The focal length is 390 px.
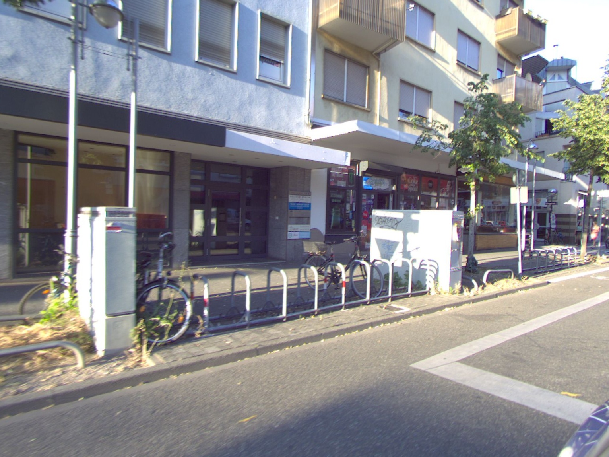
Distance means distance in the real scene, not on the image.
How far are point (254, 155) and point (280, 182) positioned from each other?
6.88 feet

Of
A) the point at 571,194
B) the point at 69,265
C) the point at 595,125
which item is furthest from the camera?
the point at 571,194

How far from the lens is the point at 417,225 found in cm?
862

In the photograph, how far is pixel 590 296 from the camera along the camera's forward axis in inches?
327

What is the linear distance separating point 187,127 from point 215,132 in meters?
0.60

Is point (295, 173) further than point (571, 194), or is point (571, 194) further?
point (571, 194)

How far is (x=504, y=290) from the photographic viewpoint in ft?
28.4

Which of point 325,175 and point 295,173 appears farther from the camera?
point 325,175

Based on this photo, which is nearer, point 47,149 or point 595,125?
point 47,149

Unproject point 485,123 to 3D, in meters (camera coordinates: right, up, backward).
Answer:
(4.47, 2.49, -9.91)

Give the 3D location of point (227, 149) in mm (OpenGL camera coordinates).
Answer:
(-1784, 1757, -9000)

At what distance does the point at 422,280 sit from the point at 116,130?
6.76 metres

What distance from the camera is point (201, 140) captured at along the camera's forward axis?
7.82 metres

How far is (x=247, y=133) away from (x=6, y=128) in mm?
4589

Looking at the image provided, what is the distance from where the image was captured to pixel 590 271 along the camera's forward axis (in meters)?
12.5

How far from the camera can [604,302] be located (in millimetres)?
7628

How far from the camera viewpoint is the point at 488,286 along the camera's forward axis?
889 cm

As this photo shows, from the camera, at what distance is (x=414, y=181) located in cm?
1562

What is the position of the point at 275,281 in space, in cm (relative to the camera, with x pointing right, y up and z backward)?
(-63, -109, -846)

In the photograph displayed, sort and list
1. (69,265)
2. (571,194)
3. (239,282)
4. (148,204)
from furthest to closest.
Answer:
(571,194) > (148,204) > (239,282) > (69,265)

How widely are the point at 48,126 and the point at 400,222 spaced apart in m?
7.19

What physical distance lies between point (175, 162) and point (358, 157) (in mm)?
6562

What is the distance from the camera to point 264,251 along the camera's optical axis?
40.2 ft
